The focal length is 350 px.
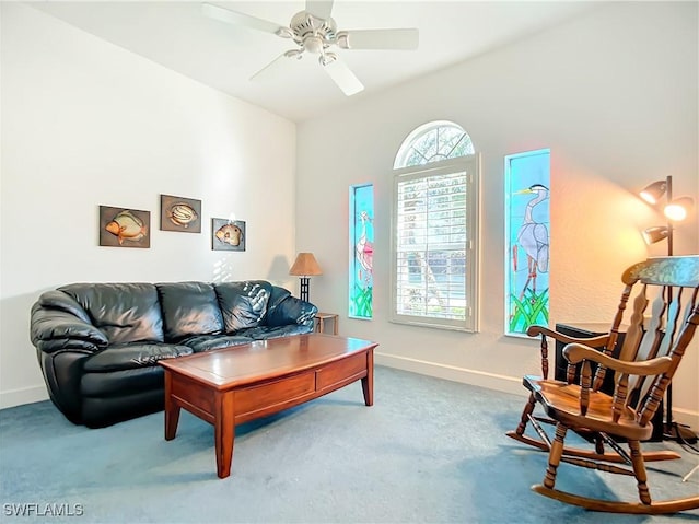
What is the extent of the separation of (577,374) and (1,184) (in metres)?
4.54

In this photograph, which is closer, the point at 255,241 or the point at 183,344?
the point at 183,344

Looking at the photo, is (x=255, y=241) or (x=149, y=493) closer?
(x=149, y=493)

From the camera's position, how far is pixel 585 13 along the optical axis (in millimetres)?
2825

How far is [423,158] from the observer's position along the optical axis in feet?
12.9

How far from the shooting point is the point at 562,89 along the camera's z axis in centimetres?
297

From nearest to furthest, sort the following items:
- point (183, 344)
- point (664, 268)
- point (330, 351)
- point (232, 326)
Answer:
point (664, 268)
point (330, 351)
point (183, 344)
point (232, 326)

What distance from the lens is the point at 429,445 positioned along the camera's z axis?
7.08ft

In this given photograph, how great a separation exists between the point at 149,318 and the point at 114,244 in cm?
82

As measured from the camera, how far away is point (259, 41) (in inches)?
125

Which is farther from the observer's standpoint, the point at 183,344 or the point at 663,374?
the point at 183,344

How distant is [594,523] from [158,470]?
6.87 ft

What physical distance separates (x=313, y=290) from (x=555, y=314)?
2939 mm

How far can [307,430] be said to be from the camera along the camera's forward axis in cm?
234

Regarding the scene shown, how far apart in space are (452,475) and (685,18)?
3451 millimetres

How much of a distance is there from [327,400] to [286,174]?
328 centimetres

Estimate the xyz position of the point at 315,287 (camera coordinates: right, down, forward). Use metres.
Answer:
(-0.47, 0.35, 4.84)

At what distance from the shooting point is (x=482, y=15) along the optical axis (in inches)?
112

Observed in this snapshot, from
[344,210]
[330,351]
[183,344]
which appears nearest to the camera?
[330,351]

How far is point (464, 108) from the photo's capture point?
3.53 m

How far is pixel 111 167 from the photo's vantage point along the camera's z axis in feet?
10.9

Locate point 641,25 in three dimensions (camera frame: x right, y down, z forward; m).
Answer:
(2.19, -1.77, 2.63)

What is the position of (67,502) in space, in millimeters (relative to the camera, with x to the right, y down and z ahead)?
(-1295, 1105, 1600)
